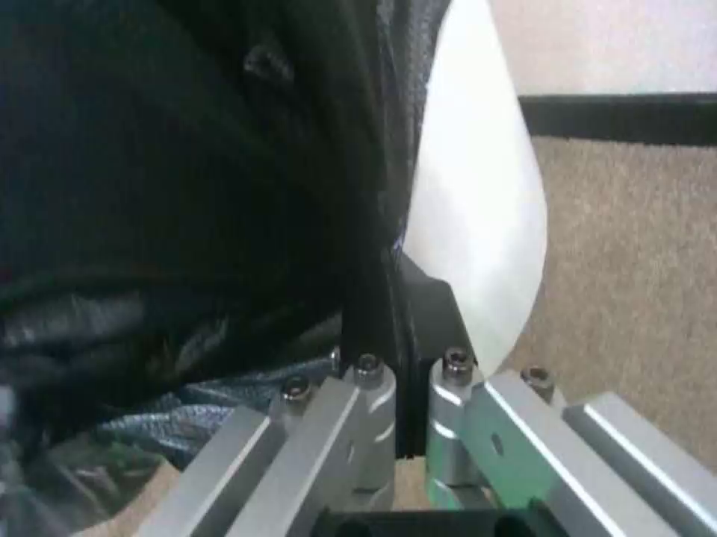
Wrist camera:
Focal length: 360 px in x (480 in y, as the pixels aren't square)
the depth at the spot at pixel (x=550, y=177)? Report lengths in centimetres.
52.0 centimetres

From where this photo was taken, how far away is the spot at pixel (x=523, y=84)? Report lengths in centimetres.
52.8 centimetres

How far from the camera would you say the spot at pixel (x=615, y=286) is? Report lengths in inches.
16.6 inches

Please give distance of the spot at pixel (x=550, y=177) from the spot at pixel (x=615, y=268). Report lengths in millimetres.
137 millimetres

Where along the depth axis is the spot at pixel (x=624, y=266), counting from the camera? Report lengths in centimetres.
42.6 centimetres

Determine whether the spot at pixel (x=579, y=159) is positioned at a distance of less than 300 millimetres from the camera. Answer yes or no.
No

